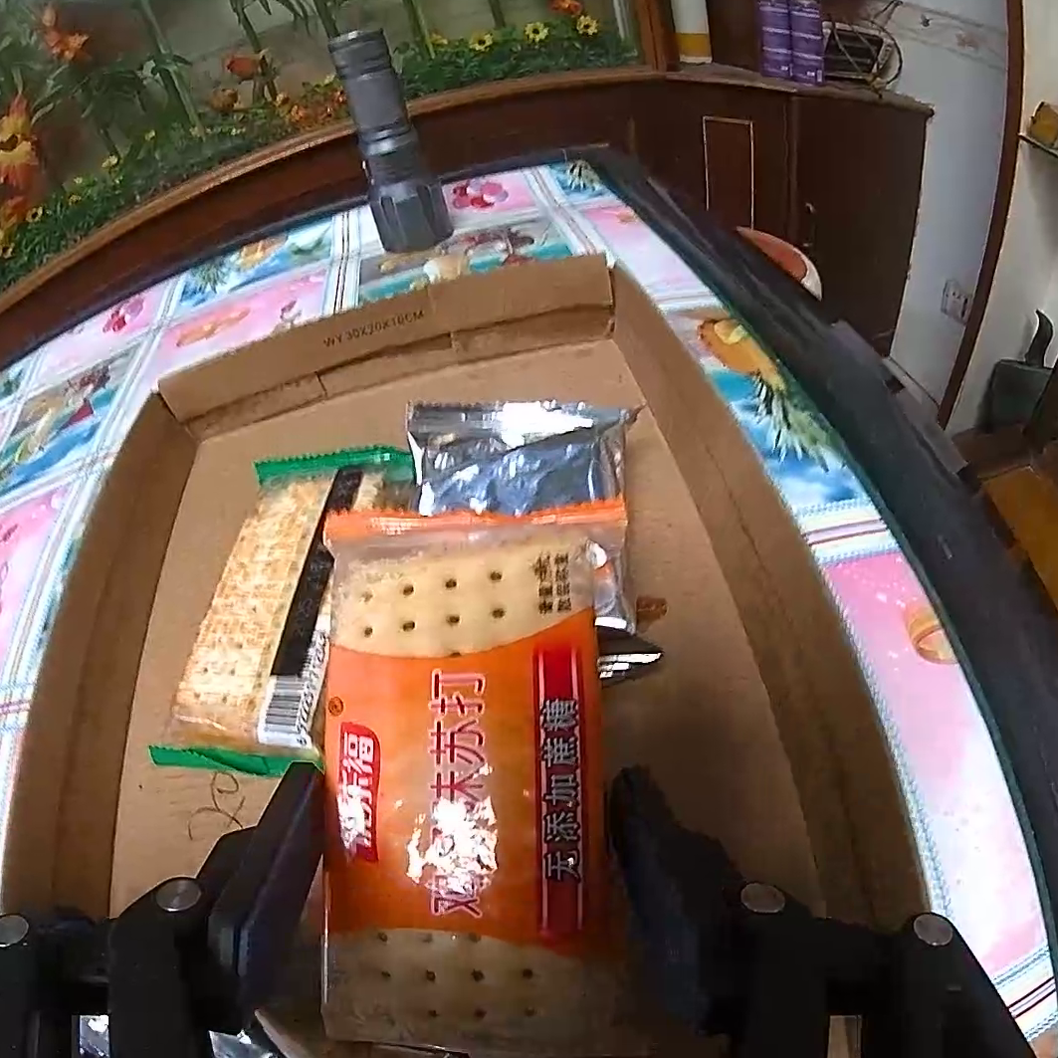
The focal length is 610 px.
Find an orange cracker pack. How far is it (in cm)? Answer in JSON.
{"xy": [473, 911], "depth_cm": 10.1}
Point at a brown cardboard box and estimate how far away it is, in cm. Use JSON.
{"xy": [760, 736], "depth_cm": 13.9}
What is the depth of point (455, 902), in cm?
10.2
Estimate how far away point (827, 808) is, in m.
0.116
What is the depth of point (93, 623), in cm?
18.2
